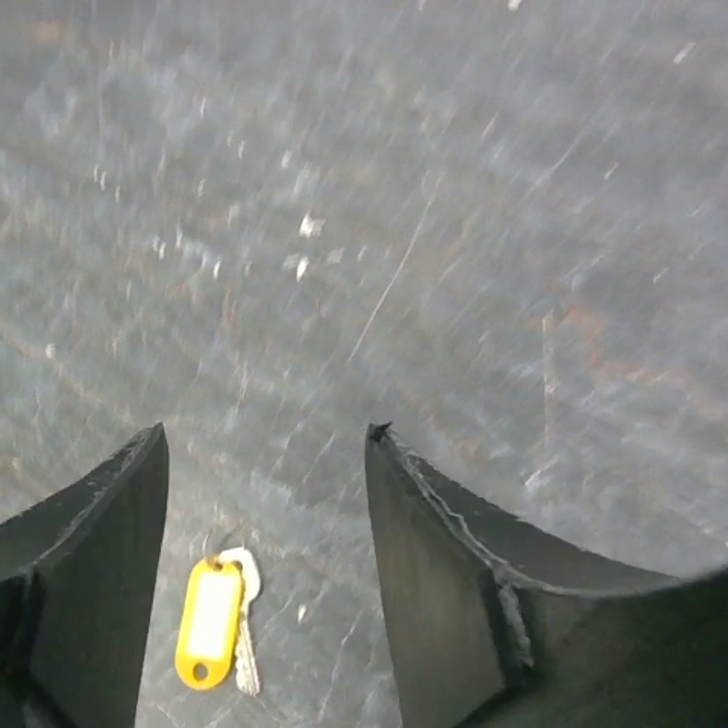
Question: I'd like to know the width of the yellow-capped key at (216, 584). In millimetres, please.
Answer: about 21 millimetres

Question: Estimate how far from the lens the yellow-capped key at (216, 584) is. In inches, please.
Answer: about 10.1 inches

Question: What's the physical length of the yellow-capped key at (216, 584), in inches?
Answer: about 1.8 inches

